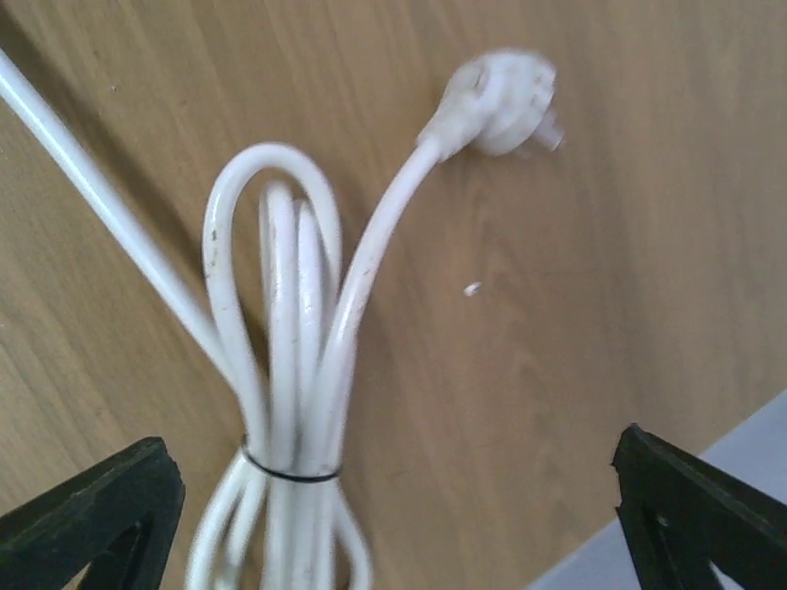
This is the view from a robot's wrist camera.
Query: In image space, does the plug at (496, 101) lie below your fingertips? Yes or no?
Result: No.
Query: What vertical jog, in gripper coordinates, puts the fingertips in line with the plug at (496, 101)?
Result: 6.0cm up.
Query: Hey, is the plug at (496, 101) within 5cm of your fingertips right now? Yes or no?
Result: No.
